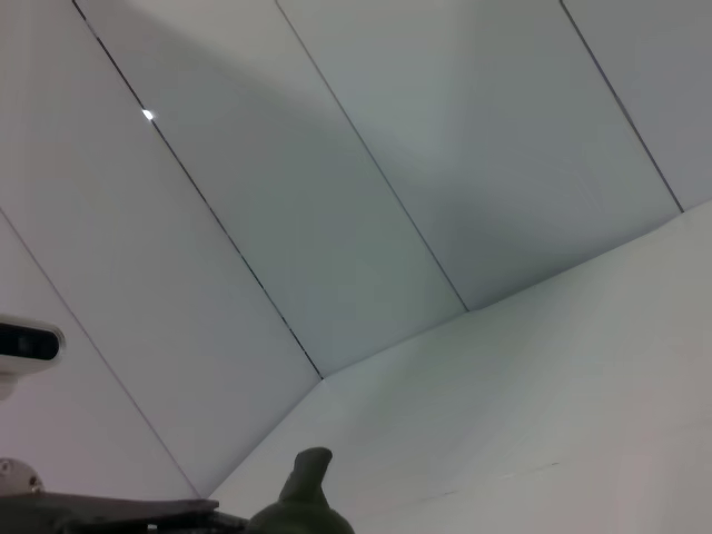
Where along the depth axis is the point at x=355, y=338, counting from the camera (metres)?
1.383 metres.
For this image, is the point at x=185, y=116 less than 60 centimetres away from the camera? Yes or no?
No.
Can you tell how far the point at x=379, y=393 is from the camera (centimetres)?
109.7 centimetres.
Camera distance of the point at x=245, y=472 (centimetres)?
114.3 centimetres.
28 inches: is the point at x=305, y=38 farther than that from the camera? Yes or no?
Yes.
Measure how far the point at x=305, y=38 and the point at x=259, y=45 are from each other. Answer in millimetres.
98 millimetres.
